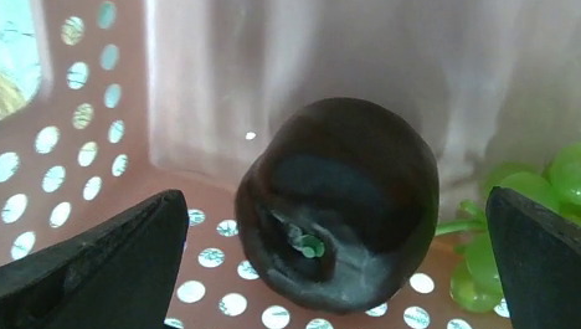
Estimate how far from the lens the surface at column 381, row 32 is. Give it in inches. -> 6.7 in
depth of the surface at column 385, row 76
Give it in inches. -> 7.0 in
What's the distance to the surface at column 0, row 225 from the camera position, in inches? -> 6.1 in
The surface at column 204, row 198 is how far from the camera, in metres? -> 0.216 m
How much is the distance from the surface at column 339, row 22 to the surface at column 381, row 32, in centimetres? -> 1.4 cm
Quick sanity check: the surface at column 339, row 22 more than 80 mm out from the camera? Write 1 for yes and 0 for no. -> 1
